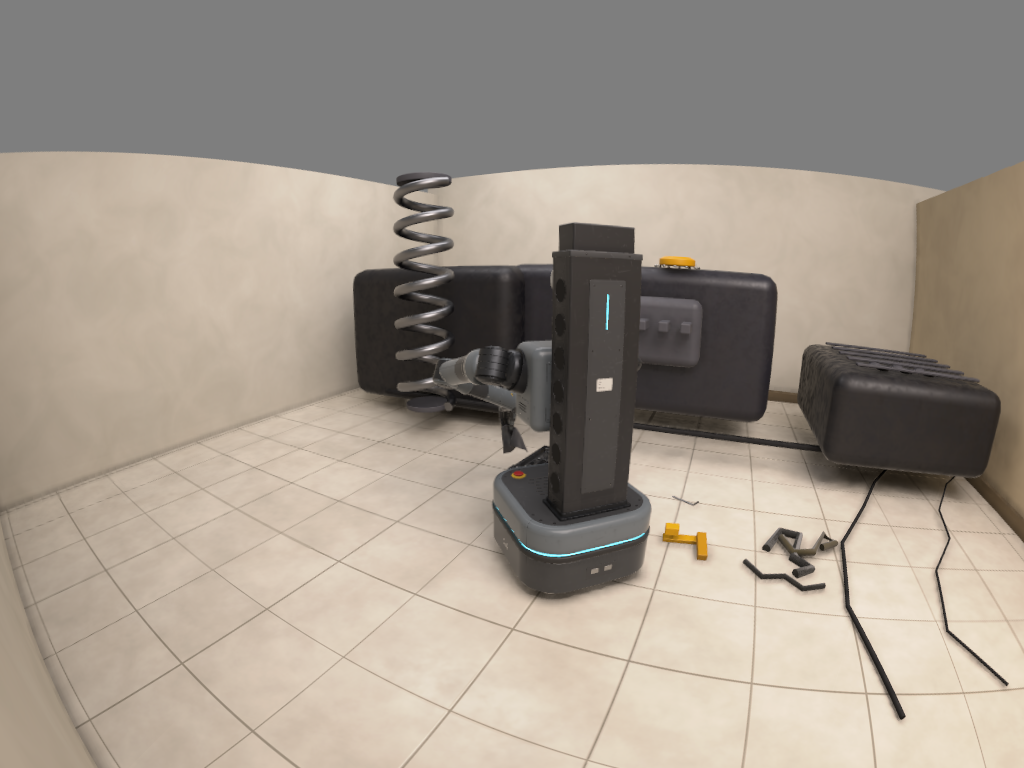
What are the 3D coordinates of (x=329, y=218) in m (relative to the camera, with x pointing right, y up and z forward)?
(-1.359, 1.233, 3.166)

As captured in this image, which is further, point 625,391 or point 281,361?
point 281,361

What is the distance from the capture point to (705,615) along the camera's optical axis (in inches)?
44.98

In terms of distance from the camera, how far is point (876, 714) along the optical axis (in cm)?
66.2

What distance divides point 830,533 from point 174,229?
3.52 m

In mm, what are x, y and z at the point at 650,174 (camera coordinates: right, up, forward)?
(1129, 1708, 3451)

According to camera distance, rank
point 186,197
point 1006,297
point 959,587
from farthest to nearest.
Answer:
point 186,197, point 1006,297, point 959,587

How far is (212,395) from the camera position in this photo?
97.37 inches

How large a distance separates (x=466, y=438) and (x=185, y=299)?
1852 mm

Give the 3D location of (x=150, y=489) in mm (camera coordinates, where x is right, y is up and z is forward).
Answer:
(-1729, -505, 1740)

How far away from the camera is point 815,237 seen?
2982 millimetres

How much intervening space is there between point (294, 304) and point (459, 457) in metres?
1.70

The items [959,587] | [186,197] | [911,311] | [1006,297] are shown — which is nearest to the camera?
[959,587]

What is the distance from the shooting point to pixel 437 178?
7.278ft

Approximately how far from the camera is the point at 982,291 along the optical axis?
5.433ft

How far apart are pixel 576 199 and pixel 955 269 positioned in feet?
9.92

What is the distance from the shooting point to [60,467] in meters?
1.57

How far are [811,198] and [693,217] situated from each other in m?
1.00

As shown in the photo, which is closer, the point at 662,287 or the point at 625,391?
the point at 625,391

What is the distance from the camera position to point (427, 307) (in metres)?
2.76

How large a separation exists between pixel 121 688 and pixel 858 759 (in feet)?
5.62

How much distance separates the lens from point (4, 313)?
1.24 m

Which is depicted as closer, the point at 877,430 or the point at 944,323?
the point at 877,430
